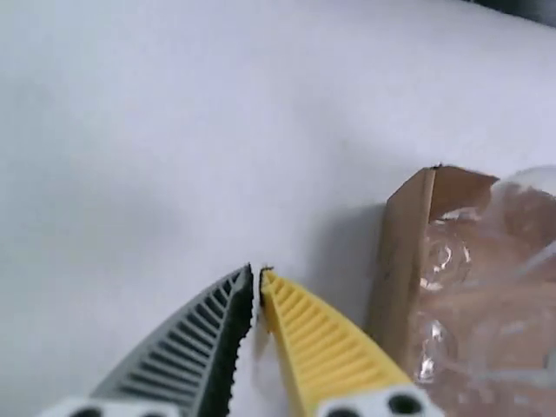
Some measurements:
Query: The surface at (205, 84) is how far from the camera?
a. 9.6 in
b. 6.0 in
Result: a. 9.6 in
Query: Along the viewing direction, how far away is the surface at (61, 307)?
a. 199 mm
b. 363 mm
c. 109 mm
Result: a. 199 mm
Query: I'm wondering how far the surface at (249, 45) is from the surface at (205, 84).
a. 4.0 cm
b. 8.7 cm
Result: a. 4.0 cm
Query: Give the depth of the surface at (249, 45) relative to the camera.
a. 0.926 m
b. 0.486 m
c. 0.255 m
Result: c. 0.255 m
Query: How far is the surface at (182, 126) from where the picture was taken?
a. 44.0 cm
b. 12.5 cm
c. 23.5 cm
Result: c. 23.5 cm
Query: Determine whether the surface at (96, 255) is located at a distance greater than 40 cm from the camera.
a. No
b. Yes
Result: a. No
